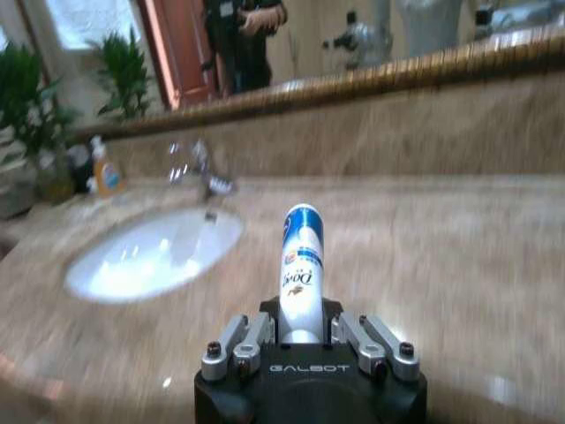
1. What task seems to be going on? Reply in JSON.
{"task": "holding a white-and-blue tube over a bathroom counter"}
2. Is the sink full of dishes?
No, there are no dishes in the sink.
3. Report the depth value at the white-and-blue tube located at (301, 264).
Roughly 21.6 centimeters
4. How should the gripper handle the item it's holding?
Grip it gently but firmly so it doesn't get squeezed or slip.
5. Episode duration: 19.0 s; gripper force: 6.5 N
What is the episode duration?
19.0 s
